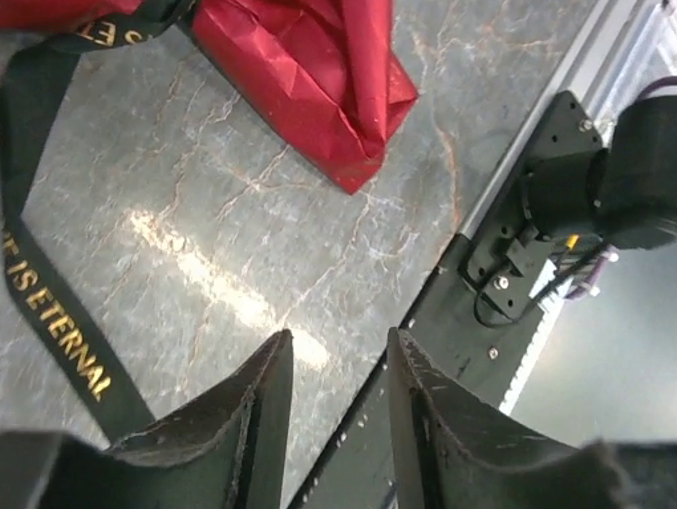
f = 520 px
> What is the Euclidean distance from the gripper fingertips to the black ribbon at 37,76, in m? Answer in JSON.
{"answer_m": 0.204}
